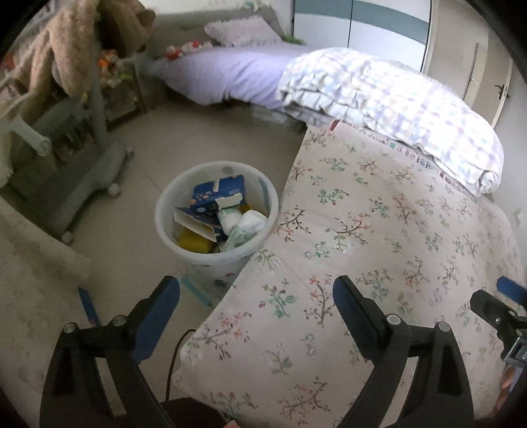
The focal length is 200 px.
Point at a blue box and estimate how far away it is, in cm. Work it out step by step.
Pixel: (211, 197)
Opposite edges: (190, 203), (245, 188)
Size in the image = sqrt((245 - 190)^2 + (203 - 188)^2) = 57 px
True size: about 9.0 cm
Depth = focal length * true size / size in the image = 200 * 9.0 / 57 = 31.6 cm
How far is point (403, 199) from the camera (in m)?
0.285
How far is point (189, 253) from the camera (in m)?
0.235
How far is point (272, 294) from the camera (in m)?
0.199
